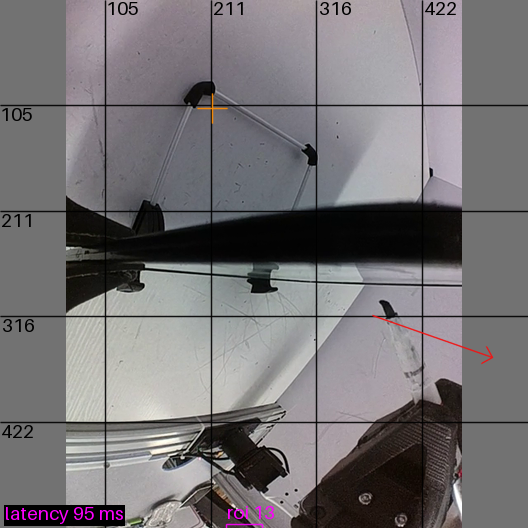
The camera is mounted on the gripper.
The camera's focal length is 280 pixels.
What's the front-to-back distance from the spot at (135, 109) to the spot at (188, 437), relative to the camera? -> 245mm.
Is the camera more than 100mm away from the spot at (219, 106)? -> Yes.
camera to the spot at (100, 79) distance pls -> 131mm.
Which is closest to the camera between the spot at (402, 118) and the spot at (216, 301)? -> The spot at (216, 301).
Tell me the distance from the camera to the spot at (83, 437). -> 241mm.
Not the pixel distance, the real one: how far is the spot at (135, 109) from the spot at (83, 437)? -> 356mm.
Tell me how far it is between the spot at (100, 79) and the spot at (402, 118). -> 450mm.
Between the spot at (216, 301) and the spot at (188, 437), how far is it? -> 287mm.
